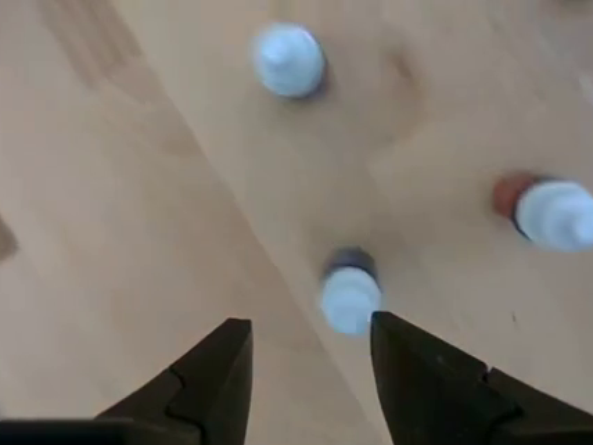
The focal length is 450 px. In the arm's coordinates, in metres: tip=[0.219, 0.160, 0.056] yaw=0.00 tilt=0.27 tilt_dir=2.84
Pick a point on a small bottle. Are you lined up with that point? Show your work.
Small bottle: pixel (352, 291)
Where the gripper would land: (332, 274)
Offset right in the picture ≈ 0.006 m
Offset up in the picture ≈ -0.004 m
Picture right, in the arm's axes = (cos(yaw), sin(yaw)) = (cos(0.00), sin(0.00)) = (1.000, 0.000)
Picture up, in the arm's axes = (-sin(yaw), cos(yaw)) = (0.000, 1.000)
Move = offset right × picture right + offset up × picture up = 0.006 × (1.000, 0.000) + (-0.004) × (0.000, 1.000) = (0.006, -0.004) m
New position = tip + move = (0.219, 0.160) + (0.006, -0.004) = (0.225, 0.156) m
Length of the move = √(0.006² + (-0.004)²) = 0.007 m
Lined up (within 0.02 m)? 0.007 < 0.02, so yes
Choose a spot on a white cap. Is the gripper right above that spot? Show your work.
White cap: pixel (561, 214)
Where the gripper would land: (332, 274)
Offset right in the picture ≈ 0.056 m
Offset up in the picture ≈ 0.028 m
Picture right, in the arm's axes = (cos(yaw), sin(yaw)) = (cos(0.00), sin(0.00)) = (1.000, 0.000)
Picture up, in the arm's axes = (-sin(yaw), cos(yaw)) = (0.000, 1.000)
Move = offset right × picture right + offset up × picture up = 0.056 × (1.000, 0.000) + 0.028 × (0.000, 1.000) = (0.056, 0.028) m
New position = tip + move = (0.219, 0.160) + (0.056, 0.028) = (0.275, 0.188) m
Length of the move = √(0.056² + 0.028²) = 0.063 m
Lined up (within 0.02 m)? 0.063 ≥ 0.02, so no
